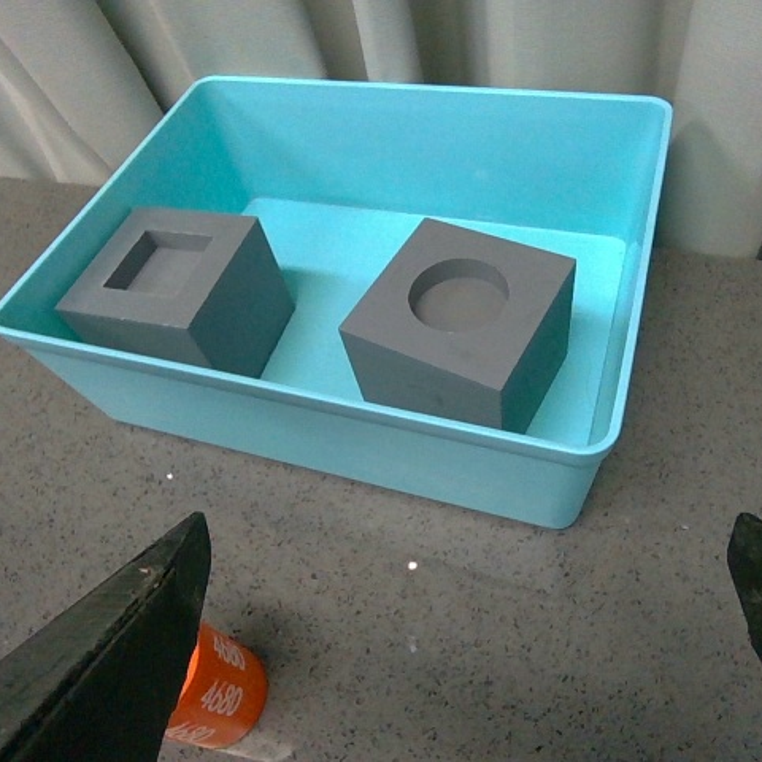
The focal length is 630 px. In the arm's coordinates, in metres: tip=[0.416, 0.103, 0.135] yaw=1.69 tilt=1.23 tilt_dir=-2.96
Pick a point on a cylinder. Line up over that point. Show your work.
Cylinder: pixel (218, 692)
Where the gripper would land: below the picture
Error right in the picture ≈ -0.111 m
Error up in the picture ≈ 0.020 m
Picture right, in the arm's axes = (cos(yaw), sin(yaw)) = (cos(1.69), sin(1.69)) = (-0.119, 0.993)
Picture up, in the arm's axes = (-sin(yaw), cos(yaw)) = (-0.993, -0.119)
Move = error right * picture right + error up * picture up = -0.111 * (-0.119, 0.993) + 0.020 * (-0.993, -0.119) = (-0.007, -0.113) m
New position = tip + move = (0.416, 0.103) + (-0.007, -0.113) = (0.409, -0.010) m
Distance to move = sqrt((-0.007)^2 + (-0.113)^2) = 0.113 m
Already lined up (within 0.02 m)? 0.113 >= 0.02, so no
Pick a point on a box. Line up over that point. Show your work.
Box: pixel (311, 431)
Where the gripper would land: below the picture
Error right in the picture ≈ -0.079 m
Error up in the picture ≈ 0.135 m
Picture right, in the arm's axes = (cos(yaw), sin(yaw)) = (cos(1.69), sin(1.69)) = (-0.119, 0.993)
Picture up, in the arm's axes = (-sin(yaw), cos(yaw)) = (-0.993, -0.119)
Move = error right * picture right + error up * picture up = -0.079 * (-0.119, 0.993) + 0.135 * (-0.993, -0.119) = (-0.125, -0.095) m
New position = tip + move = (0.416, 0.103) + (-0.125, -0.095) = (0.291, 0.008) m
Distance to move = sqrt((-0.125)^2 + (-0.095)^2) = 0.157 m
Already lined up (within 0.02 m)? 0.157 >= 0.02, so no
